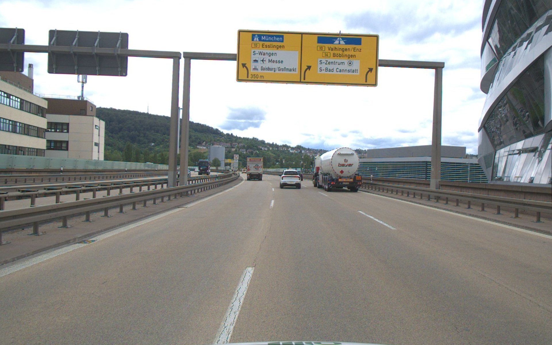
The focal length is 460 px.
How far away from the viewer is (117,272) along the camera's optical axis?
23.0 feet

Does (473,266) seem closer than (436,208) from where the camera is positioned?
Yes

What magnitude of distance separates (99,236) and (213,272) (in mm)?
4885

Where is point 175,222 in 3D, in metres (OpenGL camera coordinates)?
(-3.14, -1.50, -13.86)

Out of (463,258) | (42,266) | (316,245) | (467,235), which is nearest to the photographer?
(42,266)

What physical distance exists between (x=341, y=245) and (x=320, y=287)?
137 inches

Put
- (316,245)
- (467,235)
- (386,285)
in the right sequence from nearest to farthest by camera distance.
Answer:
(386,285), (316,245), (467,235)

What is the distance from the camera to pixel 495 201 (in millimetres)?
16642

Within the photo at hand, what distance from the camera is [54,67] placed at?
2691cm

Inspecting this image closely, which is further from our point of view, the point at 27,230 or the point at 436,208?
the point at 436,208

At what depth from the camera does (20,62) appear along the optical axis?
88.7 feet

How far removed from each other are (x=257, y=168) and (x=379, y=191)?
1529 inches

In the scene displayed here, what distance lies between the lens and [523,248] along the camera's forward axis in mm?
9523

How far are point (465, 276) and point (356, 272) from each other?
1606 mm

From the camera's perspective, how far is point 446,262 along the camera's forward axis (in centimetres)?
805

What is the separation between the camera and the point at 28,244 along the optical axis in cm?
904

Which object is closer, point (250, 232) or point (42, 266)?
point (42, 266)

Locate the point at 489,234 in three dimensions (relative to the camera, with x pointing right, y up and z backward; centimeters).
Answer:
(526, -155, -1172)

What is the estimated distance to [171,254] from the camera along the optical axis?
851 cm

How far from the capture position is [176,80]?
86.8ft

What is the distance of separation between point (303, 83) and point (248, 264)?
64.6 ft

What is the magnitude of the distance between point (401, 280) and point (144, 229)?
300 inches

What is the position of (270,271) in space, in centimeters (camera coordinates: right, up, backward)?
(-15, -149, -713)
